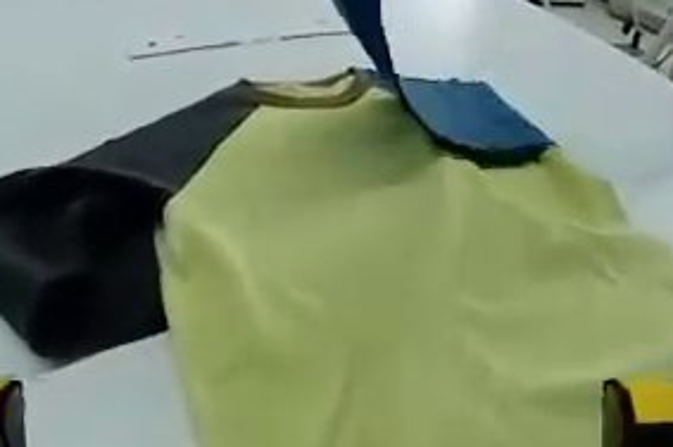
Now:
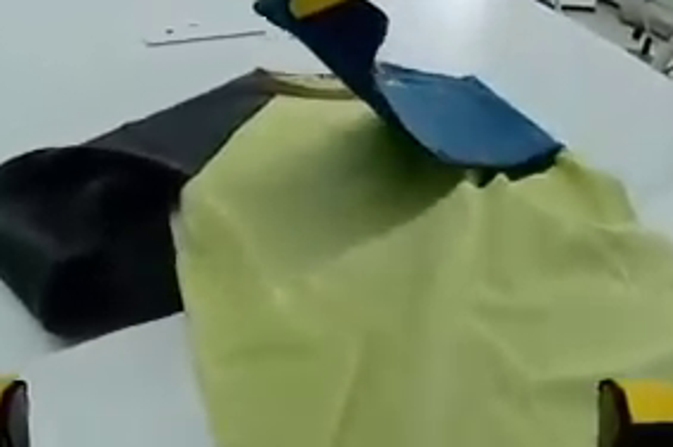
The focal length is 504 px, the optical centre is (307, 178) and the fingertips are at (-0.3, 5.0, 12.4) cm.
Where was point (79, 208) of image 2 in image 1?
[63, 229]
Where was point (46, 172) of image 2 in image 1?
[28, 193]
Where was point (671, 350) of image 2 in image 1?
[666, 352]
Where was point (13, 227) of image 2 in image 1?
out of view
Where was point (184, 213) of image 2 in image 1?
[168, 230]
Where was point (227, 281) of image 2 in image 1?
[212, 298]
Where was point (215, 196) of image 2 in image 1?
[199, 211]
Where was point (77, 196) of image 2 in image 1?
[60, 217]
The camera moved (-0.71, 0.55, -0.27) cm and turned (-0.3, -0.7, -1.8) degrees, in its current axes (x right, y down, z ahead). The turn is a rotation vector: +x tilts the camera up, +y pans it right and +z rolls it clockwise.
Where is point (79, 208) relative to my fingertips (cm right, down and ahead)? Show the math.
In image 1: (63, 229)
Lens distortion: too large to triangulate
Estimated depth ~ 28.8 cm
Right of the camera ~ -14.1 cm
Down from the camera ~ 1.8 cm
From the fingertips = (right, down, depth) - fingertips = (-14.1, 1.8, 28.8) - (-0.3, 5.0, 12.4) = (-13.8, -3.2, 16.4) cm
Between the fingers? no
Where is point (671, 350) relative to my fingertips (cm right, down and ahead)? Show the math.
In image 1: (666, 352)
Lens distortion: too large to triangulate
Estimated depth ~ 24.0 cm
Right of the camera ~ 22.7 cm
Down from the camera ~ 10.8 cm
From the fingertips = (right, down, depth) - fingertips = (22.7, 10.8, 24.0) - (-0.3, 5.0, 12.4) = (23.0, 5.8, 11.6) cm
Between the fingers? no
